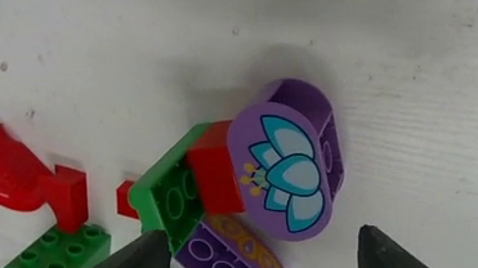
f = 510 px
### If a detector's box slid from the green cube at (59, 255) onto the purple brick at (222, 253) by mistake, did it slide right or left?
right

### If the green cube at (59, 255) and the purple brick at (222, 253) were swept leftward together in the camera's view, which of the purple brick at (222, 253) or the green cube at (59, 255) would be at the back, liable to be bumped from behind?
the purple brick

